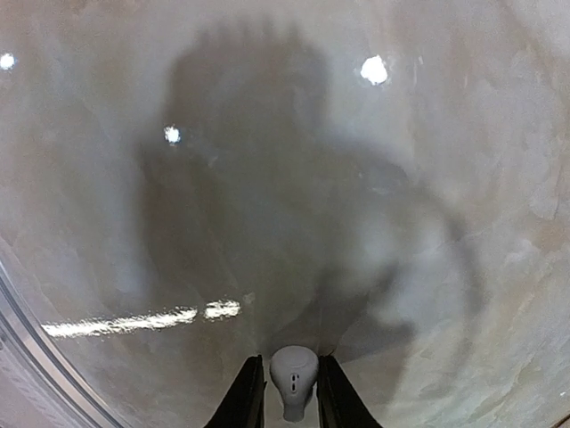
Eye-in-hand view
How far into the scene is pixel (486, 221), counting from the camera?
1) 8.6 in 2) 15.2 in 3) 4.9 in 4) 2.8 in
4
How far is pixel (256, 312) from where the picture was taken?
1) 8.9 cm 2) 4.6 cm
1
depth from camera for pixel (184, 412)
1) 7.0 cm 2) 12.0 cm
2
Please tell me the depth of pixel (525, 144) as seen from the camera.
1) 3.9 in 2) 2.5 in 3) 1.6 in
2
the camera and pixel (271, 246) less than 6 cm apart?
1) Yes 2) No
2
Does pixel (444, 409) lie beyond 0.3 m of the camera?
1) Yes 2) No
2
